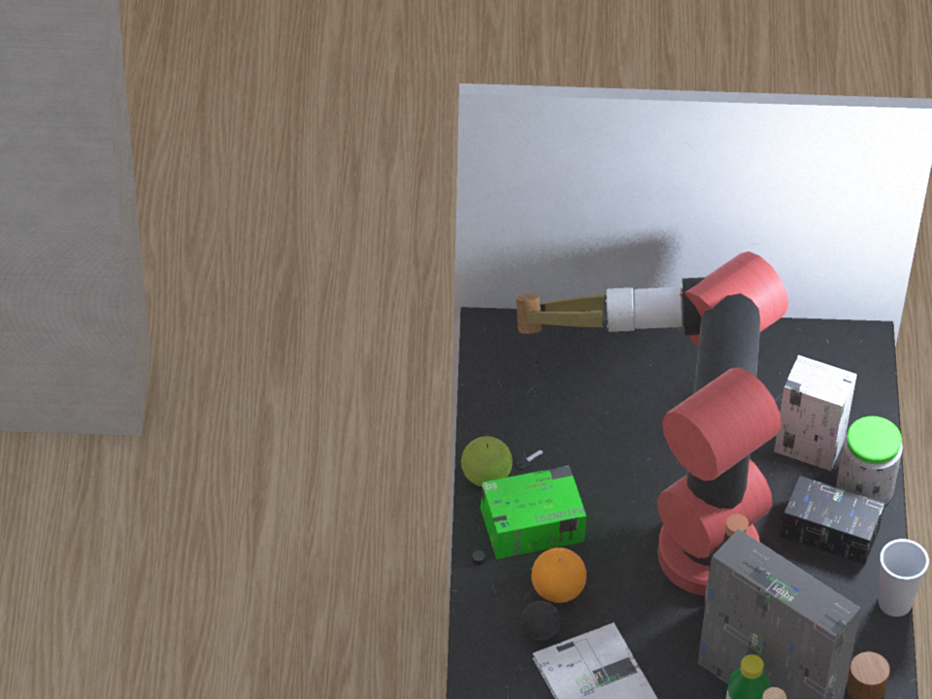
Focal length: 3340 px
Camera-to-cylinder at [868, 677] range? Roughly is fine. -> Approx. 459 centimeters.
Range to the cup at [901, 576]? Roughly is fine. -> Approx. 471 centimeters.
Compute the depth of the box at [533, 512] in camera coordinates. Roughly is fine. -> Approx. 473 centimeters.
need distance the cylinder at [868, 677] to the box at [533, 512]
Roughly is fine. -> Approx. 53 centimeters.
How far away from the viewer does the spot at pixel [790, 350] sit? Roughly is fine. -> Approx. 500 centimeters.
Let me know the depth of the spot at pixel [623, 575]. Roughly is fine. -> Approx. 475 centimeters.
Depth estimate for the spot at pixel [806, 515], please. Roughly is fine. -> Approx. 474 centimeters.
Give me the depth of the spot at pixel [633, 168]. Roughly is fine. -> Approx. 478 centimeters.
